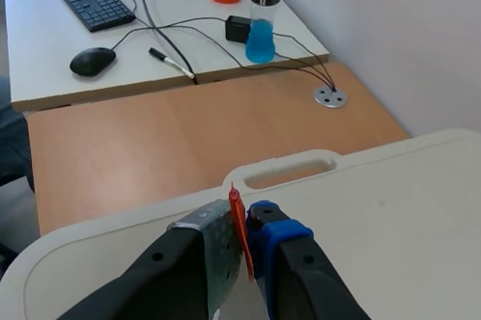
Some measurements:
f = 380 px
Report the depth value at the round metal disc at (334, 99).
0.836 meters
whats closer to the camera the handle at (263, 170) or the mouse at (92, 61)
the handle
